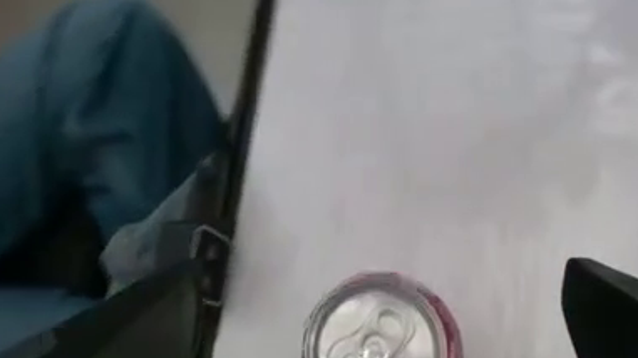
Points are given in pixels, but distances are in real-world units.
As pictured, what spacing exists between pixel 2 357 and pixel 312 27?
0.41 meters

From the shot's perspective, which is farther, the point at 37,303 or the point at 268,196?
the point at 37,303

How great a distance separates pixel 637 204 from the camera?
32.3cm

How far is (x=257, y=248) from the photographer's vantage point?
1.248 feet

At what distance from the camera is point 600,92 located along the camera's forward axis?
1.169ft

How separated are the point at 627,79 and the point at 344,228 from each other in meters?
0.21

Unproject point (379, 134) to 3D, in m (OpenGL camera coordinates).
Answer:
(0.043, 0.032, -0.389)

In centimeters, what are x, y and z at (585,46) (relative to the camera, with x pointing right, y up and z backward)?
(18.5, 9.2, -37.2)

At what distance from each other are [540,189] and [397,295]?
0.17 meters

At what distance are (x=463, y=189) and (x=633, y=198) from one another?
0.10 m

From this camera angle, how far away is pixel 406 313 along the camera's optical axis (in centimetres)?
21.4

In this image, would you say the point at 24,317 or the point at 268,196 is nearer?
the point at 268,196

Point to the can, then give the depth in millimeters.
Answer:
[384,352], 209 millimeters

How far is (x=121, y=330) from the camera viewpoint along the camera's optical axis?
0.07m

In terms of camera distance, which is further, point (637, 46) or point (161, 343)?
point (637, 46)

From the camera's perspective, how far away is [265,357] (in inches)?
13.77

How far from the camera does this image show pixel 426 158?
372mm

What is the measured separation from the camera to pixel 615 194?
32.9 cm
